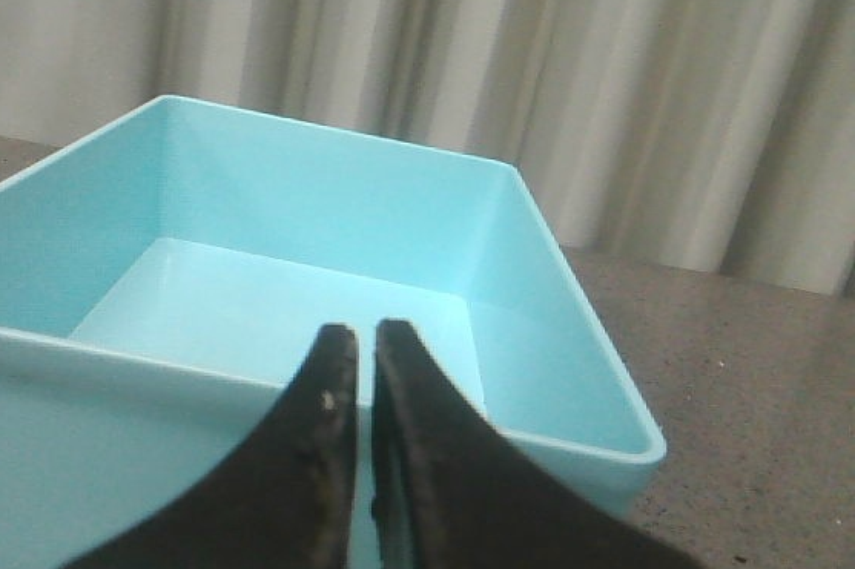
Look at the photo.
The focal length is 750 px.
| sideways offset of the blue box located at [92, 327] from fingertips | left: 6 inches |
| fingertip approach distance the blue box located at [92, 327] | 10 inches |
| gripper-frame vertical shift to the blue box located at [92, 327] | down: 5 inches |
